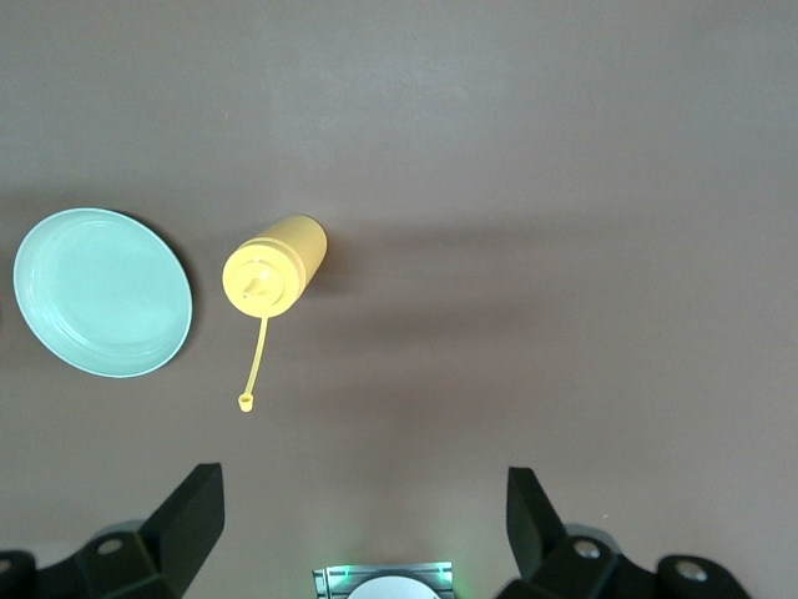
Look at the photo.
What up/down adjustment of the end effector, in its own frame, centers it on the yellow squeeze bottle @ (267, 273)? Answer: up by 5.6 centimetres
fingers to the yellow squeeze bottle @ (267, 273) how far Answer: 24.7 centimetres
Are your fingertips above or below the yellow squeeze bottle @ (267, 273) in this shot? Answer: below
